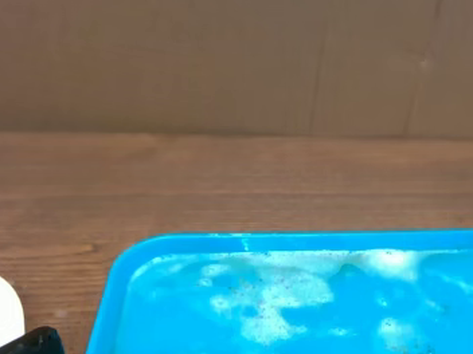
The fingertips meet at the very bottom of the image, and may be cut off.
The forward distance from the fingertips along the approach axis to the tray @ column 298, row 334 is 16.4 cm.
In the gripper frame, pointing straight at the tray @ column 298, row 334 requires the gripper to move down.
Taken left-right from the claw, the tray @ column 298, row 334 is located 1.7 cm right.
